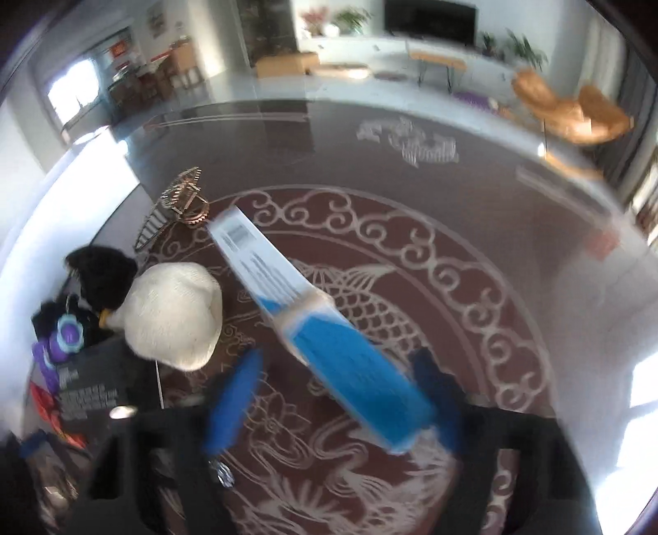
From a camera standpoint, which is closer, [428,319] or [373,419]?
[373,419]

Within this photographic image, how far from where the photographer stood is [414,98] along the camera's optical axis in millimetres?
1503

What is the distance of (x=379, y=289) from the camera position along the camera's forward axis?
14.1 centimetres

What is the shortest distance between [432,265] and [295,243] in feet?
0.287

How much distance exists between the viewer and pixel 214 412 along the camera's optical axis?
0.070 m

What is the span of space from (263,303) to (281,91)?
7.837 ft

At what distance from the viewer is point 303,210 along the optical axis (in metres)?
0.176

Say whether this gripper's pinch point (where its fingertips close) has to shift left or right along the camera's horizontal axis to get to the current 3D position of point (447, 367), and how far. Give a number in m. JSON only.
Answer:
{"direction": "right", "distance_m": 0.057}

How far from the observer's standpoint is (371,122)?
0.241 meters

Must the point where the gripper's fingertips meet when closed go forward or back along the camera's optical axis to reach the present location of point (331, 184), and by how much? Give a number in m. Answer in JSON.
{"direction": "forward", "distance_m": 0.059}

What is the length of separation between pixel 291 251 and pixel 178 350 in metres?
0.090

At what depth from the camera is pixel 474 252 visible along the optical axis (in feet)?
0.486

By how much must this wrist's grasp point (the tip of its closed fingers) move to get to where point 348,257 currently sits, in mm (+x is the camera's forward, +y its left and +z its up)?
(24, -8, 52)

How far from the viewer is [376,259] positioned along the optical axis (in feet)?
0.494

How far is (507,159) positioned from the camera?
0.669 ft

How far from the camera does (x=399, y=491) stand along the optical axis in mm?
87

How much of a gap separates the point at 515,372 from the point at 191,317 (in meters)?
0.174

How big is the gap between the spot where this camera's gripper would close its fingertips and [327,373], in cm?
4.9

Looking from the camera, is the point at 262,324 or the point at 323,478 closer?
the point at 323,478

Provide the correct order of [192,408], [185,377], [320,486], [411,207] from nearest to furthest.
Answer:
[192,408], [320,486], [185,377], [411,207]

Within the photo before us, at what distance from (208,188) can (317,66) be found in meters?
2.698

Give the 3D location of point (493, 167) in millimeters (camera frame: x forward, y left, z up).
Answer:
(195, -158, 114)

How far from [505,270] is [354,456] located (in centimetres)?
14.3

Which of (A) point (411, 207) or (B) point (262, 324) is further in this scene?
(A) point (411, 207)

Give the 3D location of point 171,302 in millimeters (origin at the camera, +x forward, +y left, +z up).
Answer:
(103, 77, -9)

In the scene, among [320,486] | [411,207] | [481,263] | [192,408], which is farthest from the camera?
[411,207]

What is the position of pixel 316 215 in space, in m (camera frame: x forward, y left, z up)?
(0.172, 0.012, 0.047)
